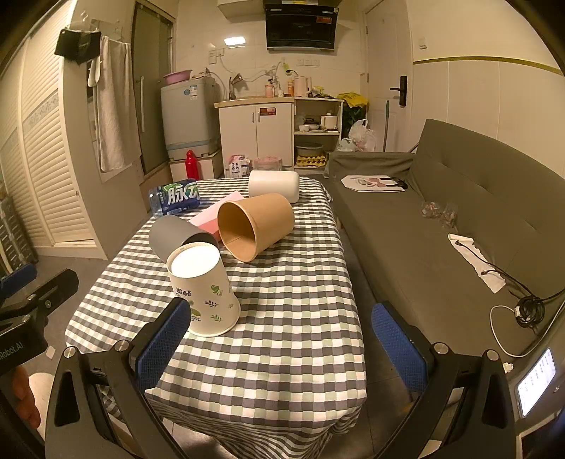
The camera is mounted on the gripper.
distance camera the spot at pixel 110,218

109.0 centimeters

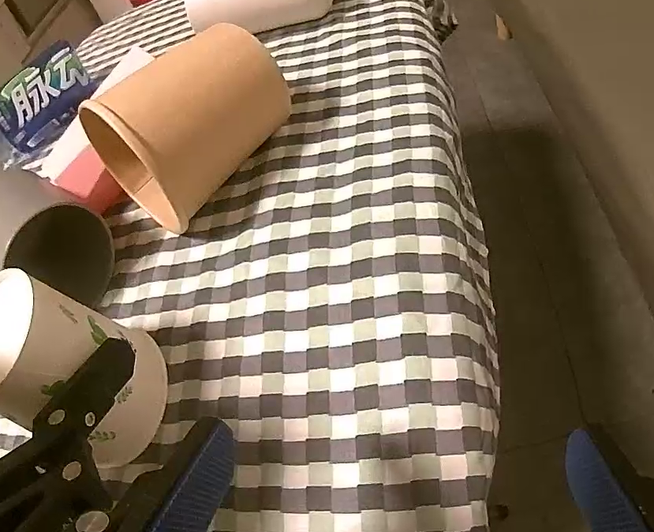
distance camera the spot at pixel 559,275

70.4 centimeters

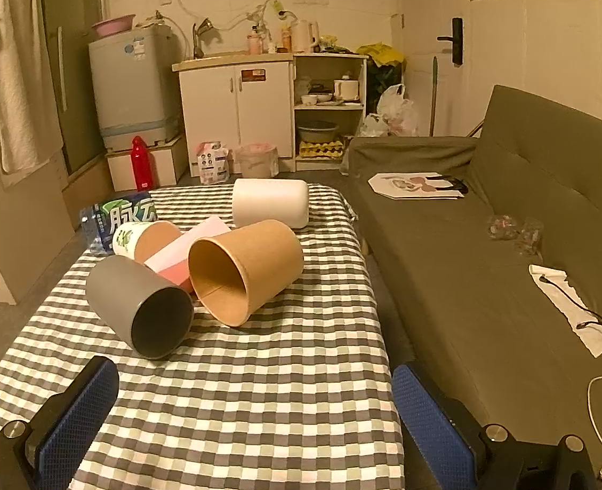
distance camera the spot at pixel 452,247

81.5 centimeters

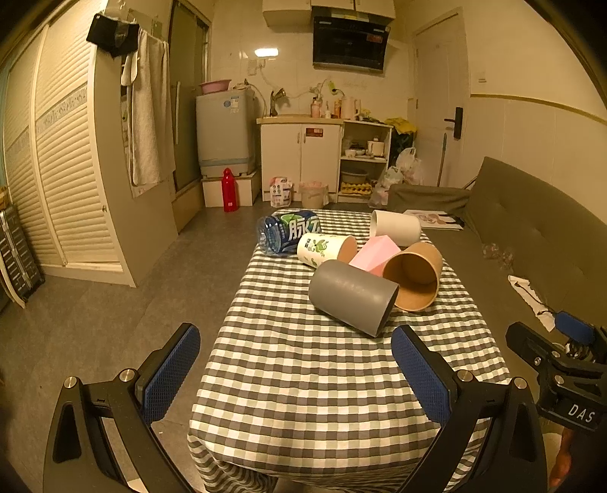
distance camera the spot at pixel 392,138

187.0 centimeters

